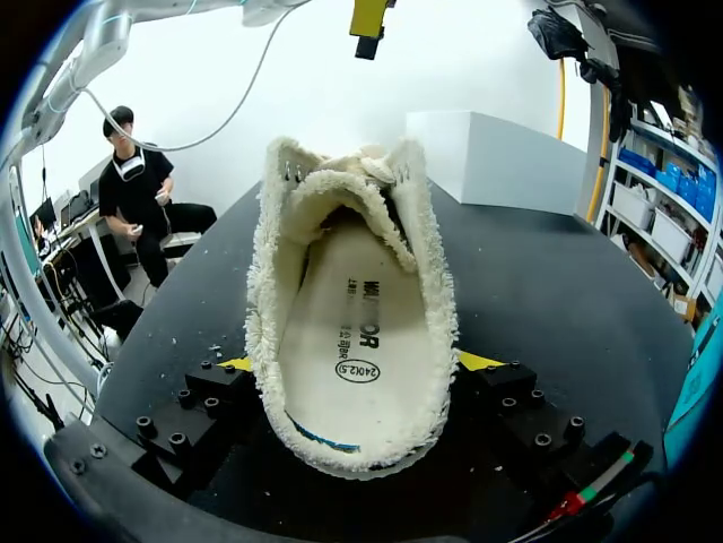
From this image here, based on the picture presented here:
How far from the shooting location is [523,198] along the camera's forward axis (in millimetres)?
321

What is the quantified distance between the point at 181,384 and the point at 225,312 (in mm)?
63

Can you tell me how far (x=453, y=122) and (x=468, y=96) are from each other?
4.038 feet

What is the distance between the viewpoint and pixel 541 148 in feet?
0.878

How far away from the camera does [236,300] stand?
0.520 ft

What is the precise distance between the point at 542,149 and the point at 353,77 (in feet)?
4.133

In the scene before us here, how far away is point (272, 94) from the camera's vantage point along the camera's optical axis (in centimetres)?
107.2

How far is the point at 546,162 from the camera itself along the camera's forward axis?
11.06 inches

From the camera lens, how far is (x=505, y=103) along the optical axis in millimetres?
1075

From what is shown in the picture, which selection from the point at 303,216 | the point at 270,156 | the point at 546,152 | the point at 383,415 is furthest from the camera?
the point at 546,152

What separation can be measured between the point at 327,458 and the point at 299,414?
19mm

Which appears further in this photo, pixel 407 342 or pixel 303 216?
pixel 303 216

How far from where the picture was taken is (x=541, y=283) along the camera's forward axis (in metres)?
0.173

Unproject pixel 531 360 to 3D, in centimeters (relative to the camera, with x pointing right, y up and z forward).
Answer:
(10.4, -5.7, 11.2)

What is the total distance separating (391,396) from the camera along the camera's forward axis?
0.076m

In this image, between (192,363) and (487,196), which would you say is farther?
(487,196)

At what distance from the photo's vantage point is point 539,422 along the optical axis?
1.78 inches

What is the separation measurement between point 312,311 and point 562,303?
0.197 meters

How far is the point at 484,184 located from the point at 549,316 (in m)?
0.239

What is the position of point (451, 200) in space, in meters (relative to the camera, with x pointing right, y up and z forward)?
(0.135, 0.104, 0.340)

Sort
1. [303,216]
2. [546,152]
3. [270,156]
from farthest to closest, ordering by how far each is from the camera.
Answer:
1. [546,152]
2. [303,216]
3. [270,156]

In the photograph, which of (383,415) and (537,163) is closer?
(383,415)

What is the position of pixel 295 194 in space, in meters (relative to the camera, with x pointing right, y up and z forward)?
(-0.032, 0.035, 0.105)
